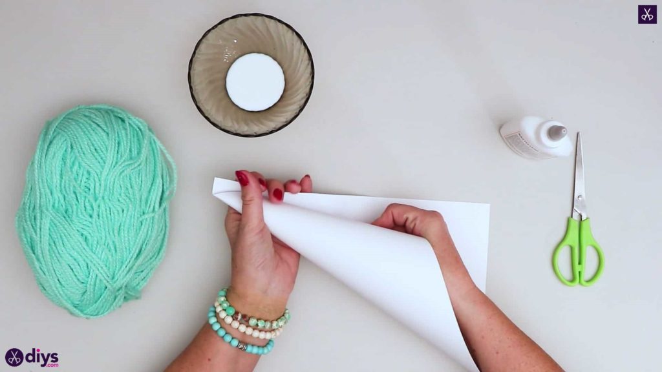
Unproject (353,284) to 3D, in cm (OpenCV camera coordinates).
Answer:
(3, 14, 64)

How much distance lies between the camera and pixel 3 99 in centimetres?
71

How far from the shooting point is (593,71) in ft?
2.56

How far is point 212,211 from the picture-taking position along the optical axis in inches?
28.1

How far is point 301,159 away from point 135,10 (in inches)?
14.6

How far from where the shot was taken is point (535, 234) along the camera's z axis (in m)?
0.75

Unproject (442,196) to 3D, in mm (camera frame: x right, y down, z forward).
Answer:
(188, 18, 744)

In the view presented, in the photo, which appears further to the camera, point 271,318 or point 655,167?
point 655,167

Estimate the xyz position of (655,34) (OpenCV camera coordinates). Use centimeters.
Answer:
(58, -27, 79)

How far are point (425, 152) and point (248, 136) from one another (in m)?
0.30

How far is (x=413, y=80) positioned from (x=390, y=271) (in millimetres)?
336

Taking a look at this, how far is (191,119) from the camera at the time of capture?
72 centimetres

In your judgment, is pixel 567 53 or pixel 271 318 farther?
pixel 567 53

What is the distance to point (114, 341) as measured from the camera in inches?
27.5

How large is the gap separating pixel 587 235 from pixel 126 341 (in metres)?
0.78

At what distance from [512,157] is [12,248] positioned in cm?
83

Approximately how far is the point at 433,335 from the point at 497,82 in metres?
0.44

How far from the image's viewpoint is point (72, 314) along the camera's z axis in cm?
65

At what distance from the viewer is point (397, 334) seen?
0.72m

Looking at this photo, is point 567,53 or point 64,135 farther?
point 567,53

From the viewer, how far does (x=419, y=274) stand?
2.01 ft
